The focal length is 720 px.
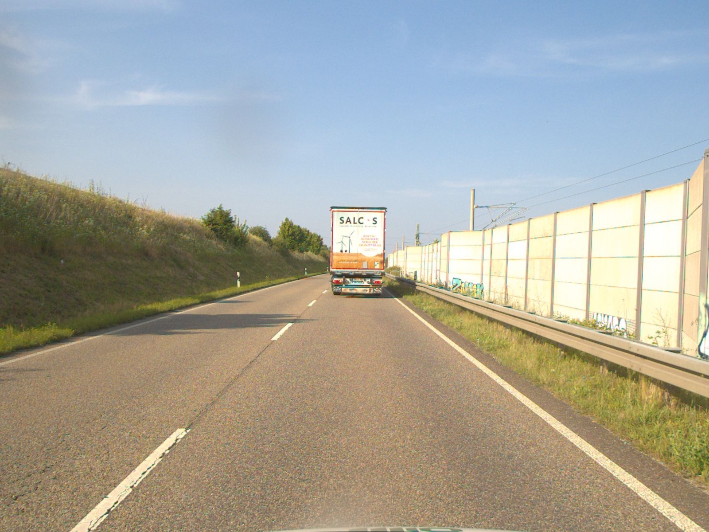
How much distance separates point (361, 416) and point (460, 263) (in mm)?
47442

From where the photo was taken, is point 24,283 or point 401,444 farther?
point 24,283

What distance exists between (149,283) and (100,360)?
2212 centimetres

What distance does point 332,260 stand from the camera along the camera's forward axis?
32.4m

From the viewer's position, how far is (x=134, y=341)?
14159mm

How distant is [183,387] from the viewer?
8.95 meters

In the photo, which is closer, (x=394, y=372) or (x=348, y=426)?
(x=348, y=426)

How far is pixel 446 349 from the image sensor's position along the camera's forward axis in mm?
13206

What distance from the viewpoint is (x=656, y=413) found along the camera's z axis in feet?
22.9

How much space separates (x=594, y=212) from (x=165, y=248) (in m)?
25.1

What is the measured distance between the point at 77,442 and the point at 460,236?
4919 centimetres

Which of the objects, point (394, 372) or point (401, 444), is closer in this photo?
point (401, 444)

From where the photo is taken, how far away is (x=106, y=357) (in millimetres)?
11718

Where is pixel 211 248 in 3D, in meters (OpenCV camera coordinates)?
(-11.67, -1.36, 58.60)

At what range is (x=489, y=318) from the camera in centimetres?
1773

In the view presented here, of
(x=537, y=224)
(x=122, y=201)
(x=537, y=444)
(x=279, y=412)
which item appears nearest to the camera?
(x=537, y=444)

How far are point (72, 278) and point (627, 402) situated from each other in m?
21.8

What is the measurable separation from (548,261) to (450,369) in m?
24.6

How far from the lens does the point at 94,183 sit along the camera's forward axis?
141 ft

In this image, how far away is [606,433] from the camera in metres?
6.68

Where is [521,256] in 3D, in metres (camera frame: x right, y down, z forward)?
(9.29, -0.47, 39.52)

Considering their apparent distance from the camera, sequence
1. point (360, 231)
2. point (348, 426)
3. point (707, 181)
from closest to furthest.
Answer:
1. point (348, 426)
2. point (707, 181)
3. point (360, 231)

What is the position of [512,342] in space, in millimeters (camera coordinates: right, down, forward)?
(2931, 1352, 13263)
